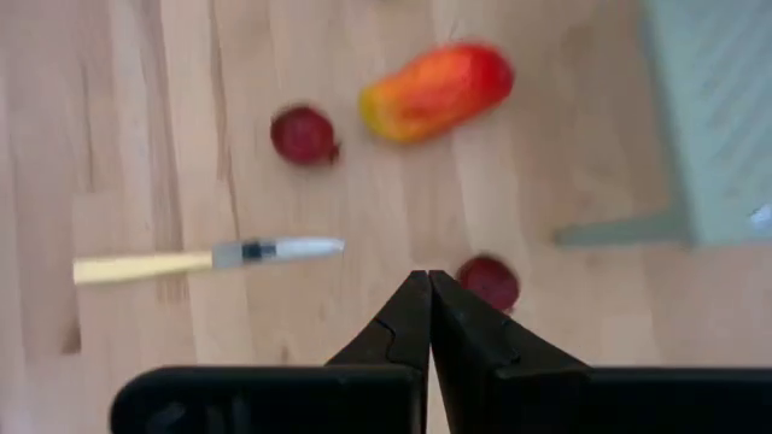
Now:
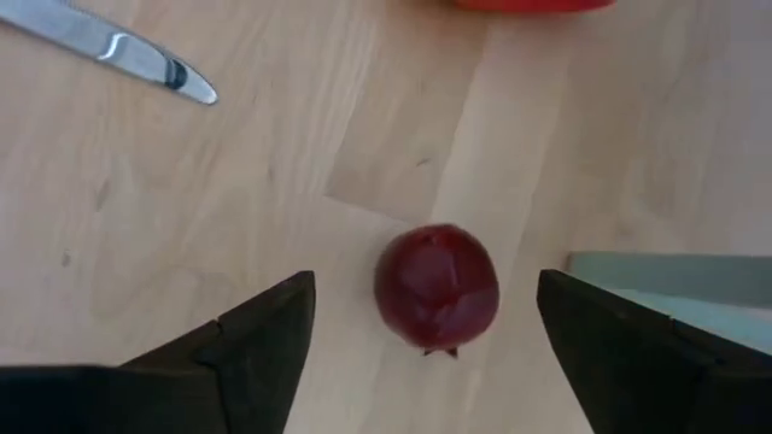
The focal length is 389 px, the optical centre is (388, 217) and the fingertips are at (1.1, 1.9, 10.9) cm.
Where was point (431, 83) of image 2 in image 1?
[437, 182]
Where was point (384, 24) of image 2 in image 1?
[400, 162]
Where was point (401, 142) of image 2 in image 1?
[437, 218]
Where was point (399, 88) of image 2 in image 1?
[424, 193]
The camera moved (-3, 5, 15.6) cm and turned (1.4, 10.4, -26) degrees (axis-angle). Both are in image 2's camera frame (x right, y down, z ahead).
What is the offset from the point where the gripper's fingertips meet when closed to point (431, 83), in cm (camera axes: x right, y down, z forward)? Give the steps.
In image 1: (437, 182)
Lens distortion: small
Corrected for the turn = (437, 182) rotated by (-1.4, -10.4, 26) degrees = (377, 201)
Disparity in y = 201 - 83 = 118 px
Pixels from centre = 201 - 217 = -16 px
Depth = (focal length * move down - pixels from centre * move ahead) / disparity = (389 * 5 - (-16) * 15.6) / 118 = (1945 - (-249.6)) / 118 = 2194.6 / 118 = 18.6 cm
Right of the camera = (x - centre x) * depth / focal length = (431 - 388) * 18.6 / 389 = 2.1 cm
Down from the camera = (y - centre y) * depth / focal length = (83 - 217) * 18.6 / 389 = -6.4 cm
Offset = (right, down, depth) - fingertips = (2.1, -6.4, 18.6) - (1.1, 1.9, 10.9) = (1.0, -8.3, 7.7) cm
Between the fingers? no
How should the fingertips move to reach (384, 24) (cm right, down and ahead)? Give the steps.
In image 1: (400, 162)
Lens distortion: small
Corrected for the turn = (400, 162) rotated by (-1.4, -10.4, 26) degrees = (352, 166)
Disparity in y = 166 - 24 = 142 px
Pixels from centre = 166 - 217 = -51 px
Depth = (focal length * move down - pixels from centre * move ahead) / disparity = (389 * 5 - (-51) * 15.6) / 142 = (1945 - (-795.6)) / 142 = 2740.6 / 142 = 19.3 cm
Right of the camera = (x - centre x) * depth / focal length = (384 - 388) * 19.3 / 389 = -0.2 cm
Down from the camera = (y - centre y) * depth / focal length = (24 - 217) * 19.3 / 389 = -9.6 cm
Offset = (right, down, depth) - fingertips = (-0.2, -9.6, 19.3) - (1.1, 1.9, 10.9) = (-1.3, -11.5, 8.4) cm
Between the fingers? no
